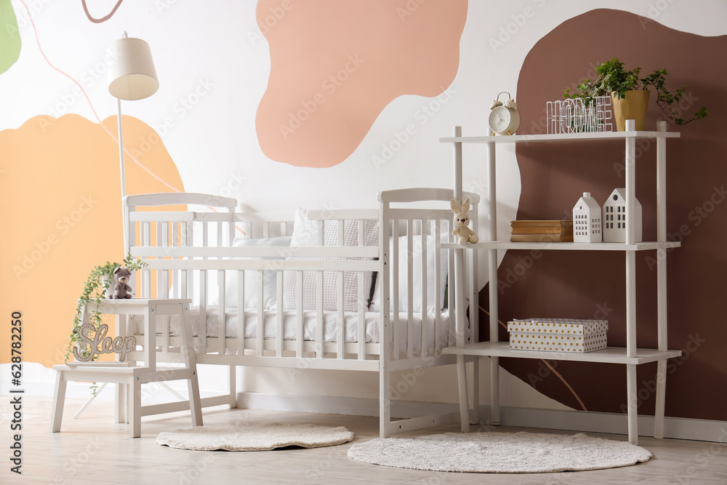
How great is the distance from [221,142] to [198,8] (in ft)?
1.99

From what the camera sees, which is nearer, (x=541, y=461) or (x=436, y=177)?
(x=541, y=461)

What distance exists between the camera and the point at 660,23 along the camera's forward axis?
206 inches

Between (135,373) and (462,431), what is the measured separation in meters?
1.15

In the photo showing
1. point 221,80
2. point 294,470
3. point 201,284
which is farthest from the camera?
point 221,80

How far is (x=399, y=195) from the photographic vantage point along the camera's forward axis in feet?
16.6

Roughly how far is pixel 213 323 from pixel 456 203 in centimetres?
106

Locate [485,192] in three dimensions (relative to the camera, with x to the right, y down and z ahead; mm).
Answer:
(454, -187, 5720)

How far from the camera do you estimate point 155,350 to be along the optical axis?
17.9 feet

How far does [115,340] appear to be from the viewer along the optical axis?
18.3 feet

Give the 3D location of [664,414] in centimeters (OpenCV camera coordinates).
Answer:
(103, 59, 525)

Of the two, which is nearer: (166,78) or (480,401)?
(480,401)

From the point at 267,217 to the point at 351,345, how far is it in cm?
128

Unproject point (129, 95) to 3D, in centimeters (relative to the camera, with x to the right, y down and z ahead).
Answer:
(-100, -63, 659)

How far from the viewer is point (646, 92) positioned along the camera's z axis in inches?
197

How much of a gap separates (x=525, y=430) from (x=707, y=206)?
3.38 ft

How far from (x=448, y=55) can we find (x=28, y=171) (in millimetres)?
2533

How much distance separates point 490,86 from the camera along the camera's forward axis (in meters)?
5.72

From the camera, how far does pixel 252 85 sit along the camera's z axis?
21.5 ft

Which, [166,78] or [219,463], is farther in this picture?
[166,78]

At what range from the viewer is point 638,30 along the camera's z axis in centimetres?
530

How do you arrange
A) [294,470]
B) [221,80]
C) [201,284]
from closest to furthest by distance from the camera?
[294,470] → [201,284] → [221,80]

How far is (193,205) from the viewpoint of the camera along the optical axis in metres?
6.70
